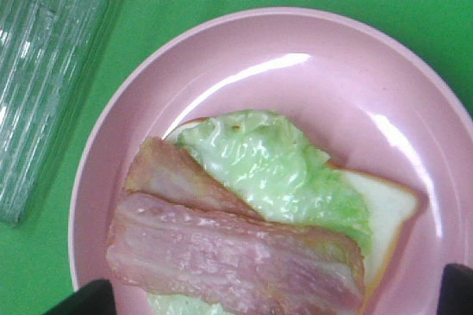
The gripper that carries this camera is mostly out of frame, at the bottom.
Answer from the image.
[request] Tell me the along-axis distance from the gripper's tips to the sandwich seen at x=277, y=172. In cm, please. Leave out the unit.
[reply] 9.0
